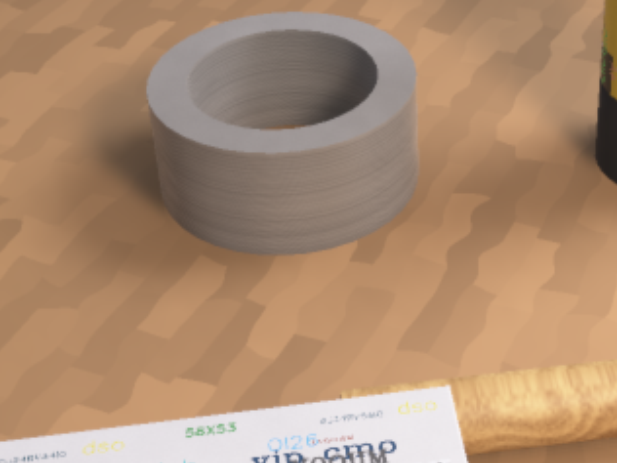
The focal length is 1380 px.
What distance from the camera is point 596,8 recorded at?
0.677 meters

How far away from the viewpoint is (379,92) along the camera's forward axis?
53.7 cm

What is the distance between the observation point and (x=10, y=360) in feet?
1.649

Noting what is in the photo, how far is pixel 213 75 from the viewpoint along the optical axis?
0.578 metres

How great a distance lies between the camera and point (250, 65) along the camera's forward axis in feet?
1.929

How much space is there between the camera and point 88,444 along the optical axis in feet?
1.197

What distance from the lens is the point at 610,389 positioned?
43.5 centimetres
